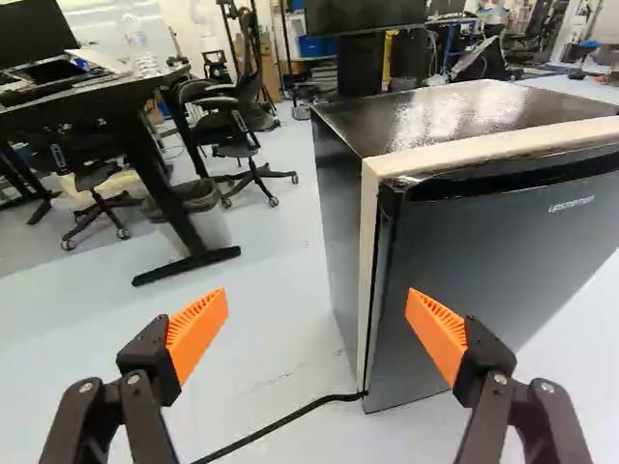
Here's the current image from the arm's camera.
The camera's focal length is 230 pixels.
depth of the wheeled chair at (238,130) - 1.197 metres
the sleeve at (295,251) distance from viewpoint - No sleeve visible
bin (x, y) - (206,214)
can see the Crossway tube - False
